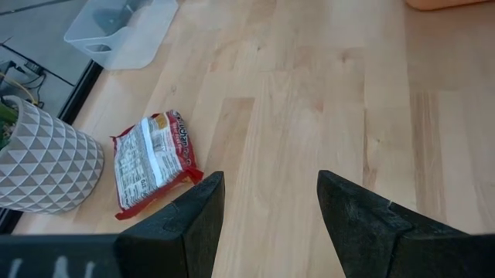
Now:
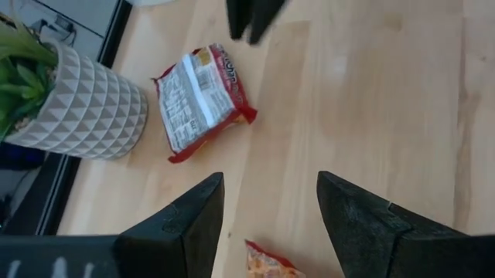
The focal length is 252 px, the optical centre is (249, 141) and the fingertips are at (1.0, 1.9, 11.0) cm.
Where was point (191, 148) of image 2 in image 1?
[139, 206]
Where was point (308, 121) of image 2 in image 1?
[247, 184]
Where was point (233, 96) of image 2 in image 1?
[182, 159]
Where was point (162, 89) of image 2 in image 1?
[119, 147]
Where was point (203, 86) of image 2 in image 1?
[157, 148]
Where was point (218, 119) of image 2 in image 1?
[166, 180]
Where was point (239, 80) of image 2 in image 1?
[190, 144]
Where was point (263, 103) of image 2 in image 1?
[209, 167]
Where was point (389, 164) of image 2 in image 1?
[311, 226]
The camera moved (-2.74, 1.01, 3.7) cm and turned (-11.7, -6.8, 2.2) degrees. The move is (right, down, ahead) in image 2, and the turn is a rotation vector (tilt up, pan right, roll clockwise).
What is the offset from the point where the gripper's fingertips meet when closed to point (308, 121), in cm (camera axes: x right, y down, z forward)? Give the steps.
Same point in image 1: (247, 184)
Lens distortion: small
Without the rotation = (247, 184) rotated by (11.7, 6.8, -2.2) degrees = (278, 132)
Parallax in x = 278 - 308 = -30 px
Pixels from centre = 278 - 249 = 29 px
Depth = (focal length · move right - pixels from centre · move ahead) / parallax = (252 · (-2.74) - 29 · 3.7) / (-30) = (-690.48 - 107.3) / (-30) = -797.78 / (-30) = 26.6 cm
Right of the camera = (x - centre x) · depth / focal length = (308 - 249) · 26.6 / 252 = 6.2 cm
Down from the camera = (y - centre y) · depth / focal length = (121 - 141) · 26.6 / 252 = -2.1 cm
From the fingertips = (right, down, depth) - fingertips = (6.2, -2.1, 26.6) - (1.0, 1.9, 11.0) = (5.2, -4.0, 15.6) cm
Between the fingers? no
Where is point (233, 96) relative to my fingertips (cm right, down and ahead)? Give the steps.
Same point in image 1: (182, 159)
Lens distortion: small
Without the rotation = (182, 159) rotated by (11.7, 6.8, -2.2) degrees = (213, 109)
Parallax in x = 213 - 233 = -20 px
Pixels from centre = 213 - 249 = -36 px
Depth = (focal length · move right - pixels from centre · move ahead) / parallax = (252 · (-2.74) - (-36) · 3.7) / (-20) = (-690.48 - (-133.2)) / (-20) = -557.28 / (-20) = 27.9 cm
Right of the camera = (x - centre x) · depth / focal length = (233 - 249) · 27.9 / 252 = -1.8 cm
Down from the camera = (y - centre y) · depth / focal length = (96 - 141) · 27.9 / 252 = -5.0 cm
From the fingertips = (right, down, depth) - fingertips = (-1.8, -5.0, 27.9) - (1.0, 1.9, 11.0) = (-2.8, -6.9, 16.9) cm
Between the fingers? no
